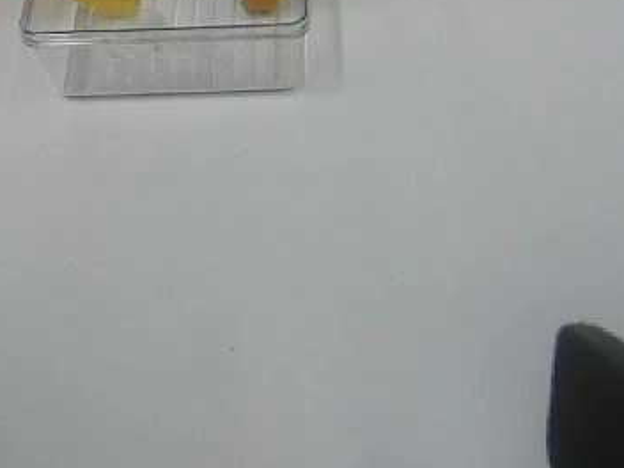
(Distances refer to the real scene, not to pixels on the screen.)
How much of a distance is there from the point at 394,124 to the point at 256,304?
113mm

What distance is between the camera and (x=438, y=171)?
0.408 metres

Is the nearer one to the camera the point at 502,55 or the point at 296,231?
the point at 296,231

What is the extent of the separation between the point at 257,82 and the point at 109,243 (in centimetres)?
10.9

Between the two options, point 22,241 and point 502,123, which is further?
point 502,123

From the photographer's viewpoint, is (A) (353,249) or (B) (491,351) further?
(A) (353,249)

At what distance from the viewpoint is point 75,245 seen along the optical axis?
0.391 meters

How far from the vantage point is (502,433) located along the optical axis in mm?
347

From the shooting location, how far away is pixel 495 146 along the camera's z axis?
41.6 centimetres

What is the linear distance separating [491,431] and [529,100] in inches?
6.49

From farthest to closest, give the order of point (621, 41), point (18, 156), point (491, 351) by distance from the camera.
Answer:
point (621, 41) → point (18, 156) → point (491, 351)

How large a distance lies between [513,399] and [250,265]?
0.389ft

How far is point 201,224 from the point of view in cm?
39.6

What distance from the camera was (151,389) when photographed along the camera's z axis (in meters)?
0.357

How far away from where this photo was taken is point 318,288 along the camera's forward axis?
379 mm

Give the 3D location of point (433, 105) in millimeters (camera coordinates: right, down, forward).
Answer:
(58, -62, 429)

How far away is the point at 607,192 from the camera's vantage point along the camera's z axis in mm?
402

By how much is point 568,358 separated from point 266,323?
259 millimetres

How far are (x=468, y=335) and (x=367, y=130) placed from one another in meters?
0.112

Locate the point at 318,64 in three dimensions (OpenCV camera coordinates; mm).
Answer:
(3, -86, 444)

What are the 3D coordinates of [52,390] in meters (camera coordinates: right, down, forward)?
(-0.105, 0.063, 0.357)

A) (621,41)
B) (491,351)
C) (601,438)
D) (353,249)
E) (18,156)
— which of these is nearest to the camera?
(601,438)

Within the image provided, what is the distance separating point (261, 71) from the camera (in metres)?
0.425
